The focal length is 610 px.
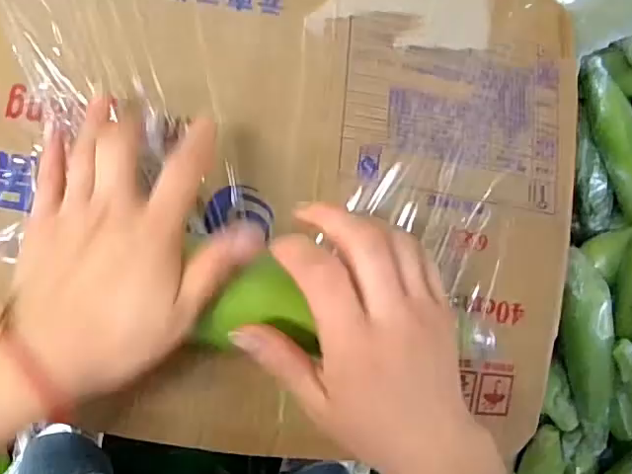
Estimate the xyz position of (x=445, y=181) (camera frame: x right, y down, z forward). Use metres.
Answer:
(0.086, -0.036, 0.395)

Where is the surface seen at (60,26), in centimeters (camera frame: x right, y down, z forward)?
(-15.1, -13.0, 33.2)

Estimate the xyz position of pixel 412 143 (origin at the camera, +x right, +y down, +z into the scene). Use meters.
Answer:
(0.064, -0.059, 0.389)

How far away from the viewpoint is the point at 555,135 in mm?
423

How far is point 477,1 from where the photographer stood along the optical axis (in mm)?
407

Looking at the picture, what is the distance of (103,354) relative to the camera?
0.25m

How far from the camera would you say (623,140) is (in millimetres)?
601

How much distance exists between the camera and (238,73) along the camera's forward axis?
0.36m

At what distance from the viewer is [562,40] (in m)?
0.43

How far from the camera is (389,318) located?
269mm

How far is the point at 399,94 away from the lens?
38.7 cm

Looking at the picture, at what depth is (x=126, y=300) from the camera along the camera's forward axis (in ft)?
0.84
